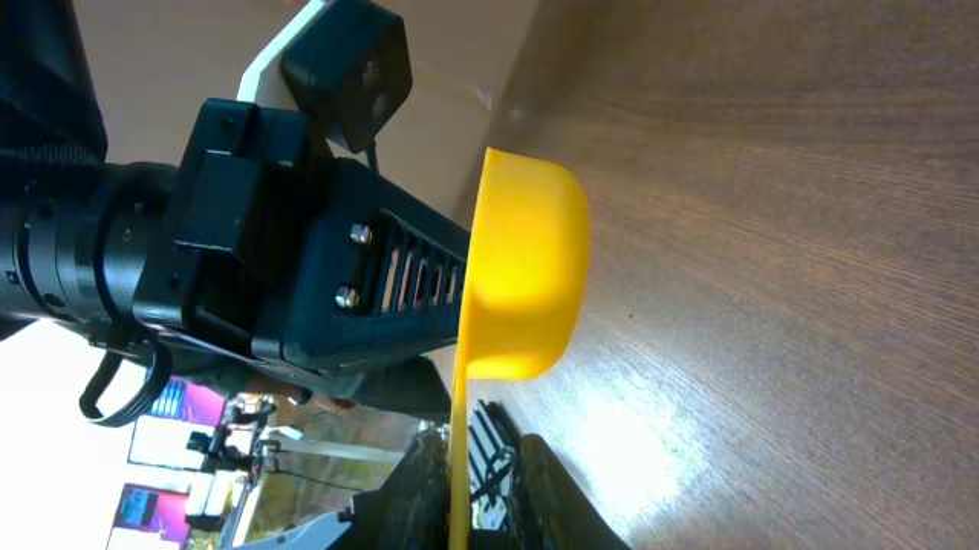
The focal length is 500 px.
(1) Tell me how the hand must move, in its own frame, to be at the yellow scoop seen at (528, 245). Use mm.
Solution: 10 millimetres to the right / 28 millimetres up / 40 millimetres forward.
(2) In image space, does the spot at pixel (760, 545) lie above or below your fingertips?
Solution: Below.
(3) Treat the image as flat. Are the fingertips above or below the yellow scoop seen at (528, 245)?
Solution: Below.
